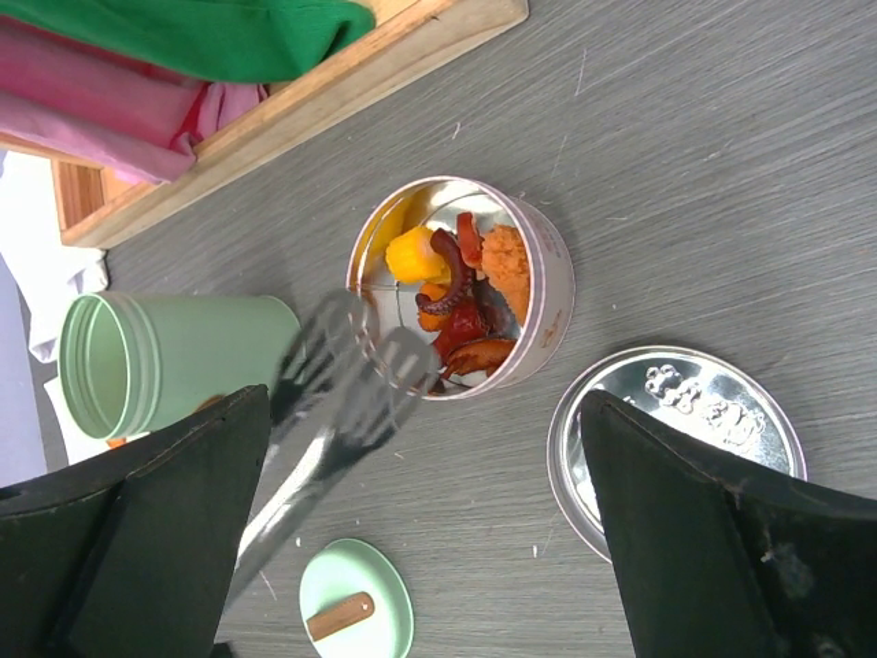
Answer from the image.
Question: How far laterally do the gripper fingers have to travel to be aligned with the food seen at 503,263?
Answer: 4.5 cm to the right

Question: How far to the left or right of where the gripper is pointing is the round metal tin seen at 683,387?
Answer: 14.7 cm to the right

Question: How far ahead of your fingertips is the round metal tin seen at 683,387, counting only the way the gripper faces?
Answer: 9.2 cm

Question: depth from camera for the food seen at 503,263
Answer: 32.1 cm

